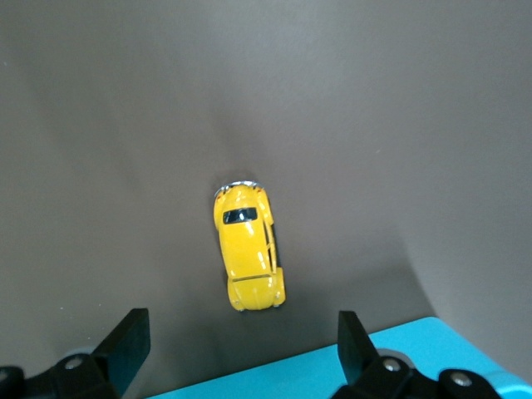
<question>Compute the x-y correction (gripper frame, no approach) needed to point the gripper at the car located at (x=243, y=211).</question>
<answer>0.3 in to the left, 1.6 in up</answer>
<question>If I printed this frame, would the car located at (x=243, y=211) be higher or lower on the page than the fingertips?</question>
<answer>Higher</answer>
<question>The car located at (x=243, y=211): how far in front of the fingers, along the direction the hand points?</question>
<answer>Approximately 3.5 in</answer>
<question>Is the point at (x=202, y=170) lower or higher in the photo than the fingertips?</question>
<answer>Higher</answer>
